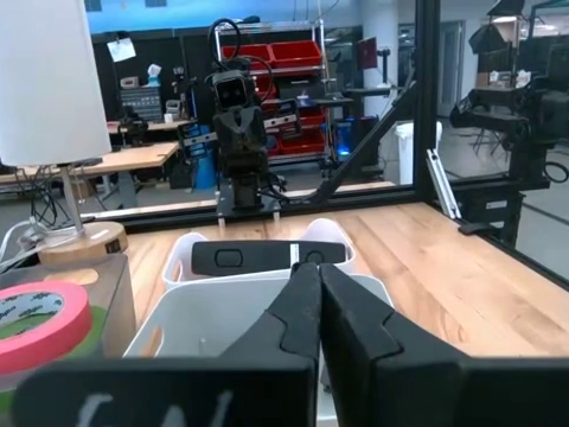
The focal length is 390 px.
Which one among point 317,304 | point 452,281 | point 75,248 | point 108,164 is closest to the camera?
point 317,304

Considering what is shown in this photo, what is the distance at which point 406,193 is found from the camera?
2.618 ft

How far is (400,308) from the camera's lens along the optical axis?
429 millimetres

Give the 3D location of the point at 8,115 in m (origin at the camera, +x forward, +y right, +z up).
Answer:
(0.533, -0.385, 0.137)

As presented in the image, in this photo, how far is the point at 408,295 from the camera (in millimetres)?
455

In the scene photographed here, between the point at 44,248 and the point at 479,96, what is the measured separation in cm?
99.6

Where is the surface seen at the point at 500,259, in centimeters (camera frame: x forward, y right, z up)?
(52.6, 29.9, -6.3)

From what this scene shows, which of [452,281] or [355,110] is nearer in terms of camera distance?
[452,281]

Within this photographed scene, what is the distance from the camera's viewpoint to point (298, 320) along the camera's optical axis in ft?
0.232

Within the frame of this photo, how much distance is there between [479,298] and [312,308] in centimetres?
43.1

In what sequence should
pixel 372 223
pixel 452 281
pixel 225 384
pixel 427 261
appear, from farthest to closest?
pixel 372 223 > pixel 427 261 > pixel 452 281 > pixel 225 384

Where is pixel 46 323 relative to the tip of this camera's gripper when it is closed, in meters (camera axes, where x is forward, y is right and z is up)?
(0.202, -0.205, -0.070)

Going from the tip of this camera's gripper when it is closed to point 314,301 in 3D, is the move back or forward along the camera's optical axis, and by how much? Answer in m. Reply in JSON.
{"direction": "back", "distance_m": 0.030}

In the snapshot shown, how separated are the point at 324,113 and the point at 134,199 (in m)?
2.502

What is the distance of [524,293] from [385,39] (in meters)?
4.242

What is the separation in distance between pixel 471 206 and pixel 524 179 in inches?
5.53

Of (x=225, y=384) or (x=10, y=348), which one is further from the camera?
(x=10, y=348)

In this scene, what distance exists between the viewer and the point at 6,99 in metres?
0.525

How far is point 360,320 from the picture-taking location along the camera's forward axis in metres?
0.071

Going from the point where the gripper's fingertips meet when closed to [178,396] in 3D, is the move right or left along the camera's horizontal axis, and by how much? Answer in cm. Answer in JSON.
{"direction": "left", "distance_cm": 2.0}

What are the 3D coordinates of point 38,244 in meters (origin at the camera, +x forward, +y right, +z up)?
(0.628, -0.405, -0.052)

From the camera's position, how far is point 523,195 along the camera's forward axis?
2.664ft

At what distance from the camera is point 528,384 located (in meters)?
0.034

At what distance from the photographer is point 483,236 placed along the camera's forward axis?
23.84 inches

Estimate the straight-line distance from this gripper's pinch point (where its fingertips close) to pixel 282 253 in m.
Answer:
0.309

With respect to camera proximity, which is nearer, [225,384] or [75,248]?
[225,384]

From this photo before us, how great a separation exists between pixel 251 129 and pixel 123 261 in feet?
0.841
